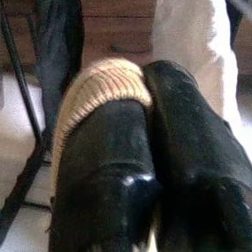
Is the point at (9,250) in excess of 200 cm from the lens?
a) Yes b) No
b
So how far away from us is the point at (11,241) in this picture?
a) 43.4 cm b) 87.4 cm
b
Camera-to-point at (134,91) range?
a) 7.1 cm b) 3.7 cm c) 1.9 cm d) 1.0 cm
a
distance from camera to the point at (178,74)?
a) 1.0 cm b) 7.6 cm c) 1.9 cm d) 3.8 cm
b
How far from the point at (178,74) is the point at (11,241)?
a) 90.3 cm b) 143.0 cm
a
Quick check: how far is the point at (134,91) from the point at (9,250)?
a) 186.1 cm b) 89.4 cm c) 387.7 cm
b
